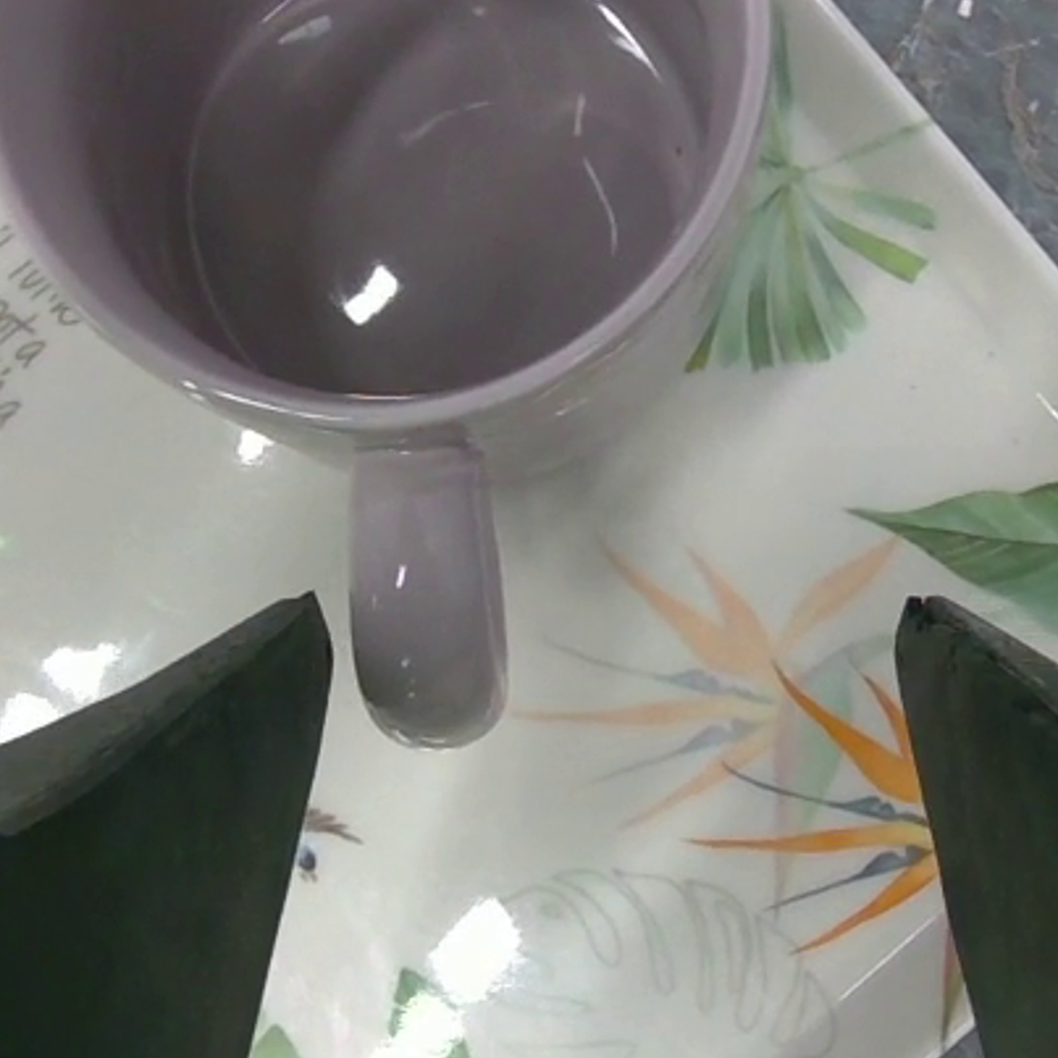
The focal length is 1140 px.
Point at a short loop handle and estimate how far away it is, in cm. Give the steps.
Location: (426, 594)
Opposite edges: (350, 589), (500, 589)
Span in pixels = 500 − 350 = 150 px
True span ≈ 1.8 cm
Distance from the camera = focal length × true span / span in pixels = 1140 × 1.8 / 150 = 13.7 cm
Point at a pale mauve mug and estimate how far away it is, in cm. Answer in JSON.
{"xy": [381, 148], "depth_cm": 19.2}
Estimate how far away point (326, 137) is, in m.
0.191
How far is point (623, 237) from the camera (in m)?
0.189
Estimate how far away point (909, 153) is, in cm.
21.2
